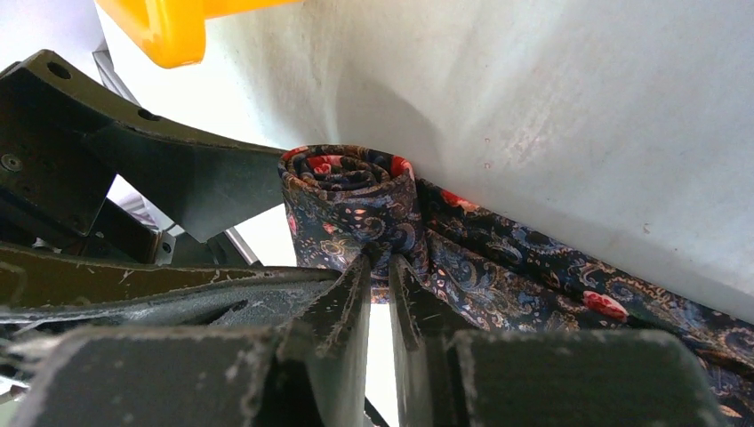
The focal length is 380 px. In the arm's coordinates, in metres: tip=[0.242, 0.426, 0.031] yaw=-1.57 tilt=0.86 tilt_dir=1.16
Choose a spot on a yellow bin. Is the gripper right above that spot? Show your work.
Yellow bin: pixel (161, 22)
Going straight down, the gripper lands at: (378, 260)
Error right in the picture ≈ -0.038 m
Error up in the picture ≈ 0.085 m
Picture right, in the arm's axes = (cos(yaw), sin(yaw)) = (cos(-1.57), sin(-1.57)) = (0.001, -1.000)
Picture up, in the arm's axes = (-sin(yaw), cos(yaw)) = (1.000, 0.001)
Move = error right · picture right + error up · picture up = -0.038 · (0.001, -1.000) + 0.085 · (1.000, 0.001) = (0.085, 0.038) m
New position = tip + move = (0.242, 0.426) + (0.085, 0.038) = (0.327, 0.464) m
Length of the move = √(0.085² + 0.038²) = 0.093 m
Lined up (within 0.02 m)? 0.093 ≥ 0.02, so no
